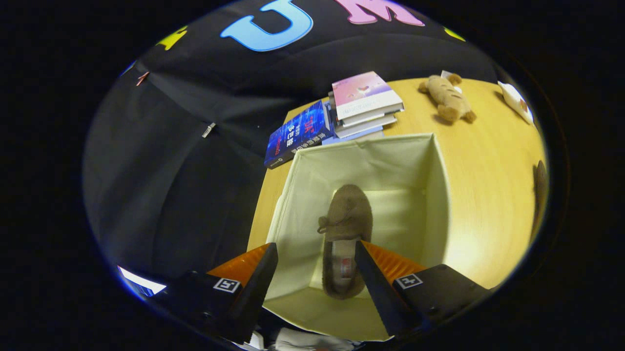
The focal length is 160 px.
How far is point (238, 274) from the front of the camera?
81 millimetres

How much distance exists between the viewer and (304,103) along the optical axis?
69.2 cm

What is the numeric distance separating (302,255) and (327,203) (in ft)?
0.41

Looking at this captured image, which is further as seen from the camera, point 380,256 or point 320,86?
point 320,86

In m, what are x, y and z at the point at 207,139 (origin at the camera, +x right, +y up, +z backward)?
(-0.582, 0.259, -0.686)

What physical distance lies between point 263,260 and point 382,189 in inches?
10.23

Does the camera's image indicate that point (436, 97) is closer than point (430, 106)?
Yes

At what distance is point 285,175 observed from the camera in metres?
0.51

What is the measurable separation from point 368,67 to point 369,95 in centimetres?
30.7

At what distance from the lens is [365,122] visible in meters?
0.34

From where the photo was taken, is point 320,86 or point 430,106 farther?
point 320,86

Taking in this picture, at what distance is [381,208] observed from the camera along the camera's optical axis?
28.6 centimetres

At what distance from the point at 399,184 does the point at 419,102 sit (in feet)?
1.12

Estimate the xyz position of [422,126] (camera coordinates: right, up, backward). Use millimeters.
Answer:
(272, 162, -324)

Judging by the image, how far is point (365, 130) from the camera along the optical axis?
0.36 meters

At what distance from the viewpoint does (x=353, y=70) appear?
47.8 centimetres

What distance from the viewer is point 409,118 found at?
13.98 inches
